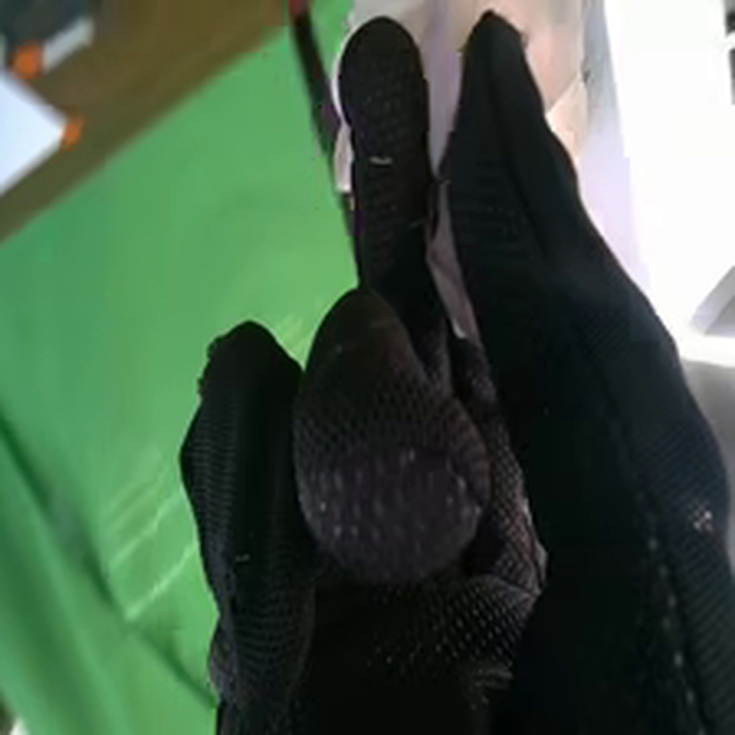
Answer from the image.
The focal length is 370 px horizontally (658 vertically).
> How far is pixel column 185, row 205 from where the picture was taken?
about 105.9 cm
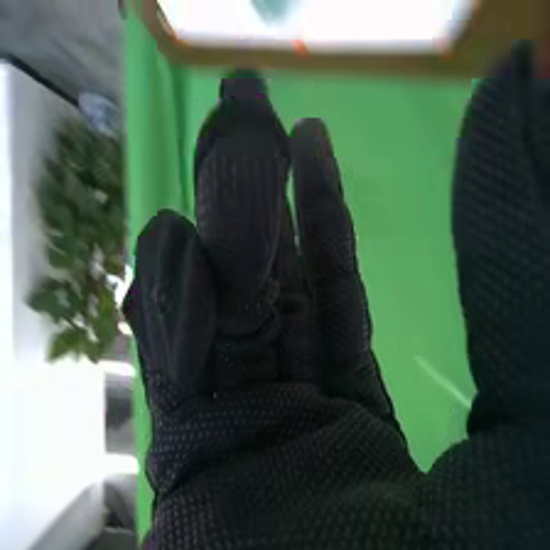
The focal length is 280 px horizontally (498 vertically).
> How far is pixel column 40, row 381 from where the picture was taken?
about 236.4 cm
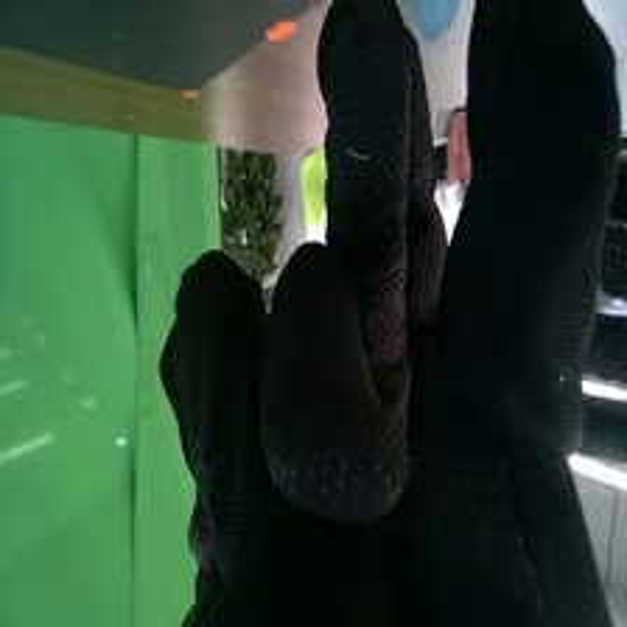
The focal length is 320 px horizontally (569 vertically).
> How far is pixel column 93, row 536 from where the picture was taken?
about 103.1 cm
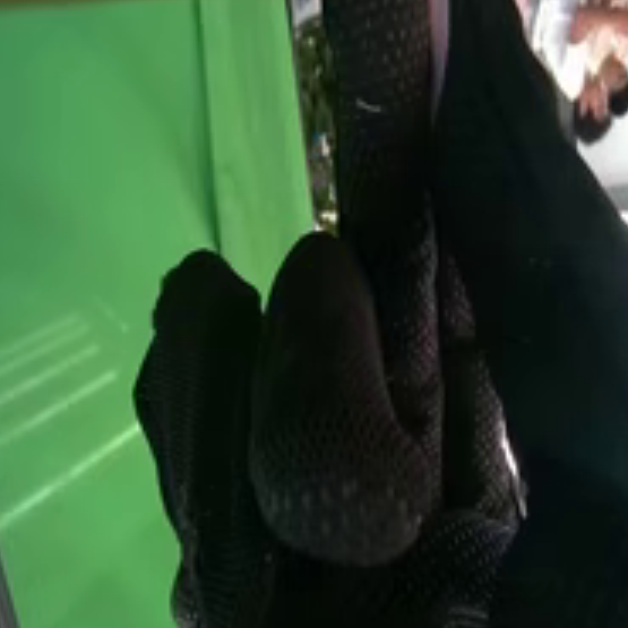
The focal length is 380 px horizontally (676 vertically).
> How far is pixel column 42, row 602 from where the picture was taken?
about 99.5 cm
